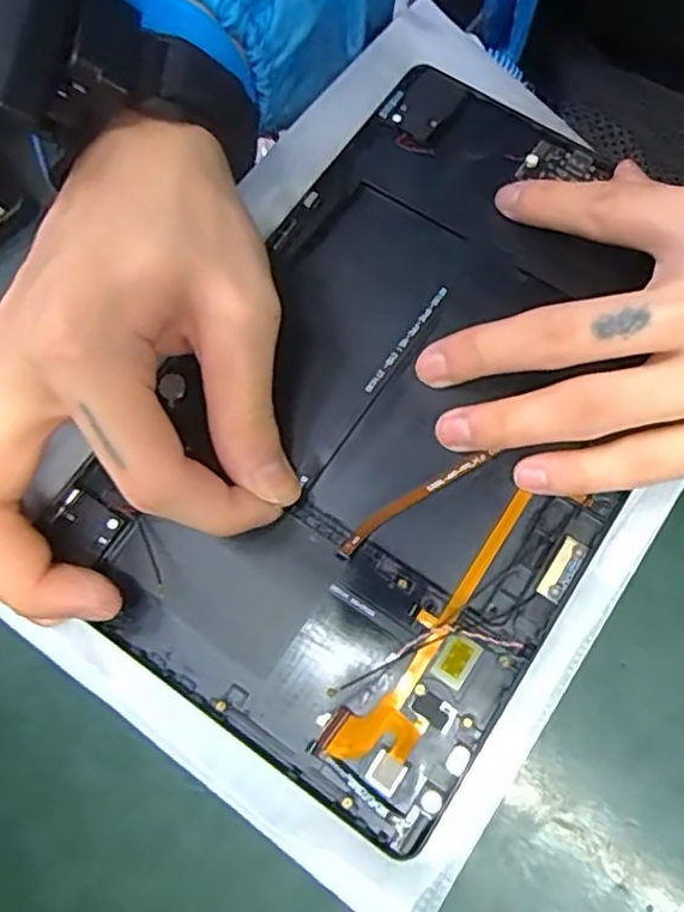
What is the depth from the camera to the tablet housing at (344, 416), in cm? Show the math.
Opposite edges: (595, 155), (180, 698)
Actual size across the line of sight ≈ 23.2 cm
Size in the image = √((595 − 180)² + (698 − 155)²) = 683 px
Focal length ≈ 690 px
Depth = focal length × actual size / size in the image = 690 × 23.2 / 683 = 23.4 cm
